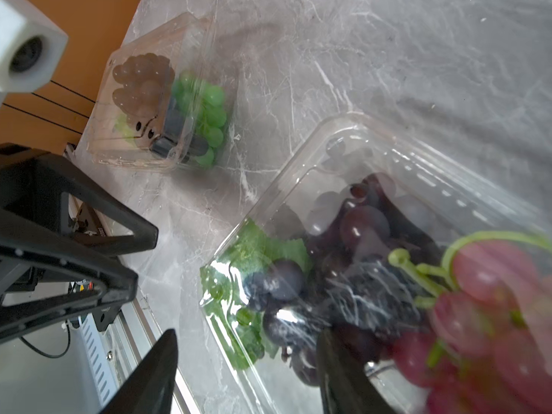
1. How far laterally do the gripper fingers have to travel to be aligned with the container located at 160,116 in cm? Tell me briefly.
7.1 centimetres to the left or so.
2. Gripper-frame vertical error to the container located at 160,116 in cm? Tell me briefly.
Approximately 5.1 centimetres up.
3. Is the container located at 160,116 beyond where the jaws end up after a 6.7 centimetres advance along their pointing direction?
Yes.
